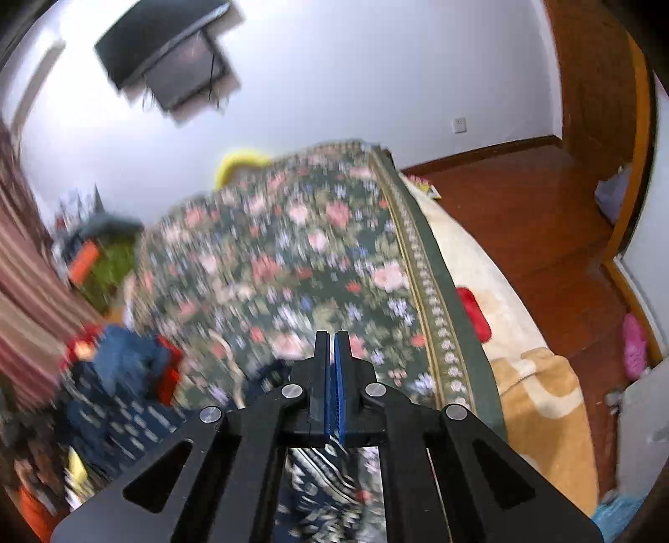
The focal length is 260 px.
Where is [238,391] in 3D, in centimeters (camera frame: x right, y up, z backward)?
(-11.0, -14.4, -28.5)

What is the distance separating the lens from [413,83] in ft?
3.28

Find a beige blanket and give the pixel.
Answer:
(539,409)

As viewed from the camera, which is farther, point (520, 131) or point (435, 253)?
point (520, 131)

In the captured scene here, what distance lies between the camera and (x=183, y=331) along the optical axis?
43.7 cm

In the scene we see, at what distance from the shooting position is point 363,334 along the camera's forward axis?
302 mm

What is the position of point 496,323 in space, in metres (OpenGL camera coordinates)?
(0.223, -0.062, -0.283)

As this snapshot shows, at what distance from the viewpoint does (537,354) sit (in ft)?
0.62

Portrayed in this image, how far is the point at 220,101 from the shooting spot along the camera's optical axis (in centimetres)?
100.5

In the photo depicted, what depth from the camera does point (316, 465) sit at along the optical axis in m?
0.19

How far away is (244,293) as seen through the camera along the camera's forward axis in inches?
14.71

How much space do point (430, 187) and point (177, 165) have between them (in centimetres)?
143.2

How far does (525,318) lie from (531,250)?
760 millimetres

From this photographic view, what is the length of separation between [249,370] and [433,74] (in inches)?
58.45

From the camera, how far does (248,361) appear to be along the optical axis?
30.2cm

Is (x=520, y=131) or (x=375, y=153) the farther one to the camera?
(x=520, y=131)

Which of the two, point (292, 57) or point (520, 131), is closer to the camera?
point (292, 57)

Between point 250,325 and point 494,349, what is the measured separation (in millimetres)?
319
